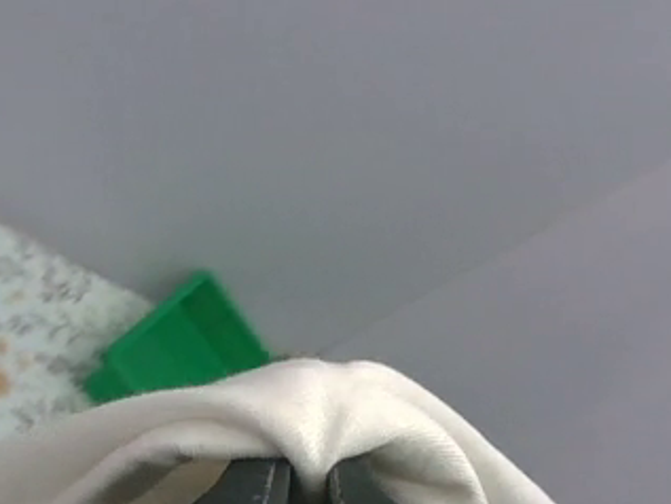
1. How much distance separates the camera from the cloth at (329,430) in cm?
12.0
2. From where this photo was taken, how far away is the point at (176,331) in cm?
97.1
3. Looking at this photo, what's the depth of the point at (640,496) in cm?
84.2
4. what depth is the point at (246,92) at
I need it in cm.
80.2
5. How far from the camera would you say the point at (574,51) is in cm?
83.7
6. Tell me how far into the scene the point at (197,138) sits, measured from the camera. I need it in cm.
83.0
7. If I'm looking through this camera, how far away is the point at (568,130) in cm?
91.6
8. Does the point at (447,130) fall at a range of less than 140 cm from the camera? Reply YES or NO.
YES
